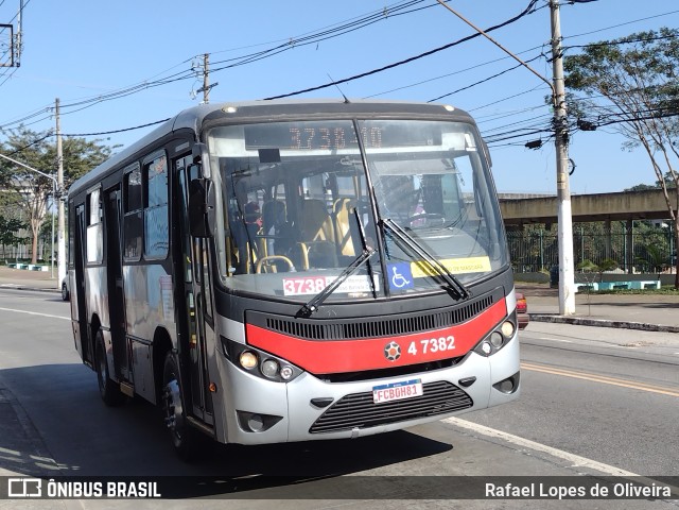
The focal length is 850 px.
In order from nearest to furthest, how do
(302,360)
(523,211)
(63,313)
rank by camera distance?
(302,360) < (63,313) < (523,211)

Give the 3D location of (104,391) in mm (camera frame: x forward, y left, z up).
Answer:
(10422, 2873, -1667)

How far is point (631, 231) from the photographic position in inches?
1539

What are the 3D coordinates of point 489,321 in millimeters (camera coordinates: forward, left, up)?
(6438, -1134, -501)

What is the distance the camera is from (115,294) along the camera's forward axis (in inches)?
372

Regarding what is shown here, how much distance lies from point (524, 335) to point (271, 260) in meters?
13.1

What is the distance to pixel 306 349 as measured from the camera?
5.82m

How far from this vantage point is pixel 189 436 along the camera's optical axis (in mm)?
7043

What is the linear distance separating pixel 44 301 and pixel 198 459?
31194 millimetres

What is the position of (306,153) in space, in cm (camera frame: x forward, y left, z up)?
(640, 25, 76)

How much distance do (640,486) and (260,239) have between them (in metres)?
3.18

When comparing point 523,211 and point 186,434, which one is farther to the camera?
point 523,211

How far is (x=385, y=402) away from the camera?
5973mm

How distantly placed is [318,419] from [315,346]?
49 centimetres

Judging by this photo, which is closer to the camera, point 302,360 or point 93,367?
point 302,360

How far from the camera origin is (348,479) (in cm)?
647

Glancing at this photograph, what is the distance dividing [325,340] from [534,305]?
872 inches

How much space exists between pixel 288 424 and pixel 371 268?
4.10 feet

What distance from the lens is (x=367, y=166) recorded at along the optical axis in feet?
21.1

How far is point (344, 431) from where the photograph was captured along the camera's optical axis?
5914 mm

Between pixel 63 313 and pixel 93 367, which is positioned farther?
pixel 63 313

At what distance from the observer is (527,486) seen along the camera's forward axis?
19.8 feet

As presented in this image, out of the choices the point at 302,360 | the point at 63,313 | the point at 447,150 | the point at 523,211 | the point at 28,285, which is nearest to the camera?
the point at 302,360
